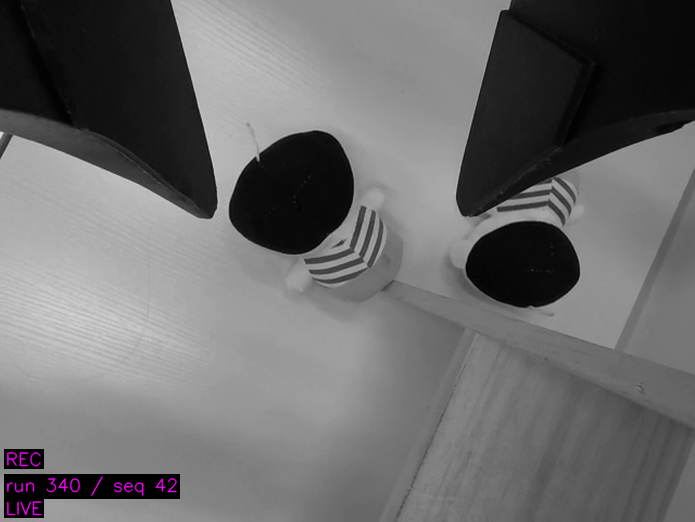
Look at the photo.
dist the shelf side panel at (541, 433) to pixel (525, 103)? 0.240 m.
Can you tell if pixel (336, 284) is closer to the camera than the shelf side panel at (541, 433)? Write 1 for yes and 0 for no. 0
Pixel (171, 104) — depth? 0.109 m.
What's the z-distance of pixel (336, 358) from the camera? 0.457 m.
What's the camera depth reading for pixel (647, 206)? 0.543 m.
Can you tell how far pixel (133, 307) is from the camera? 0.405 m.
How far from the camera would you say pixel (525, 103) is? 0.099 m.
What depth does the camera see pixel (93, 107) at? 0.074 m.
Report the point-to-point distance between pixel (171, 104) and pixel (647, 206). 0.619 m.
